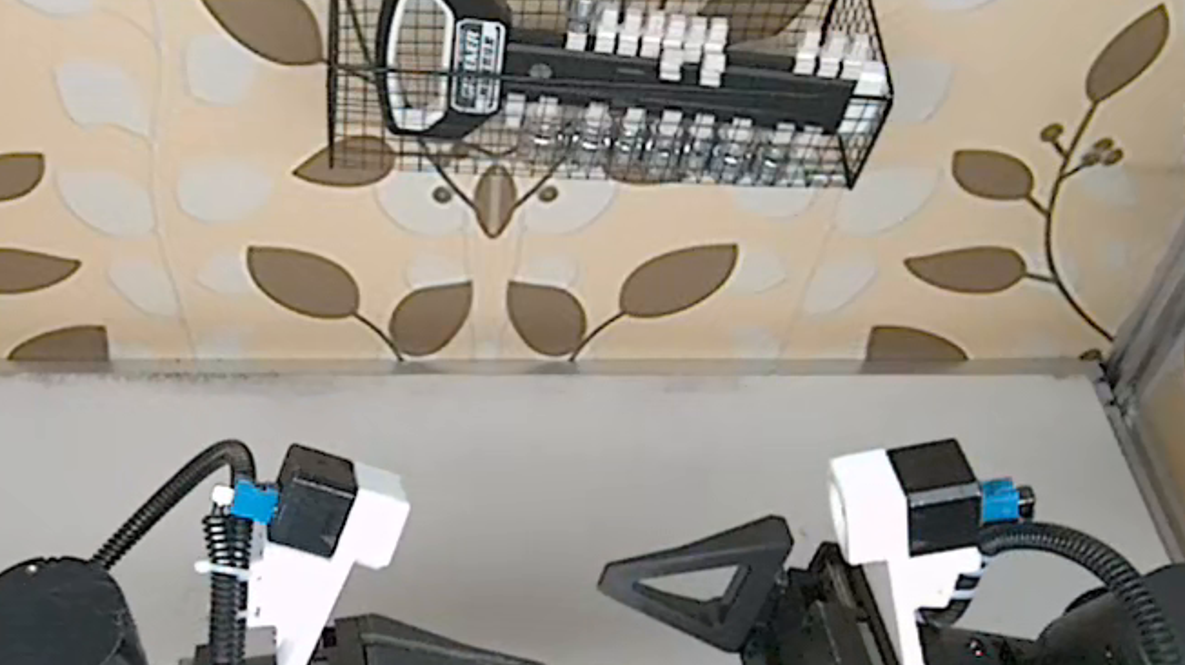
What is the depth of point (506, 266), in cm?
118.2
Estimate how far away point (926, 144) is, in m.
1.075
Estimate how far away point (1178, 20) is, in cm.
100.2
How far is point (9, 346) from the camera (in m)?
1.269
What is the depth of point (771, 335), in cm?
123.9
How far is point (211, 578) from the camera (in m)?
0.491
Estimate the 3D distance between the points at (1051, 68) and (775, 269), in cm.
26.3
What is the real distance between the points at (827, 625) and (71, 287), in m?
0.866
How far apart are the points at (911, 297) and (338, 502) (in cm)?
88.1
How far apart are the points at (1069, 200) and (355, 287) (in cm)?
60.9
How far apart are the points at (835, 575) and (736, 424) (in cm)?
68.7
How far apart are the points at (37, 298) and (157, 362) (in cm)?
12.2
